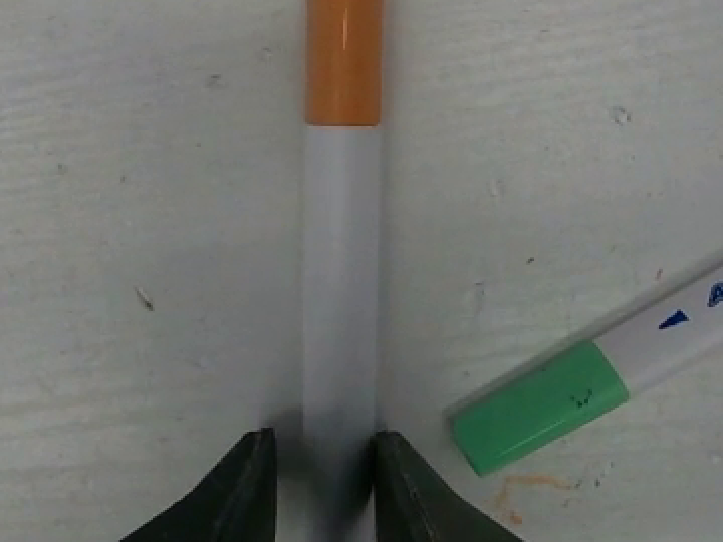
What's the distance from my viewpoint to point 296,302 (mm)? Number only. 145
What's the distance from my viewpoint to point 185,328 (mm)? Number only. 145
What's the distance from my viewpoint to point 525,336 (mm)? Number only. 147
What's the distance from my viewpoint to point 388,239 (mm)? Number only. 143
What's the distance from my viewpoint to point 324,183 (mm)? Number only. 140
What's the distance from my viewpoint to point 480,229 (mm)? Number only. 143
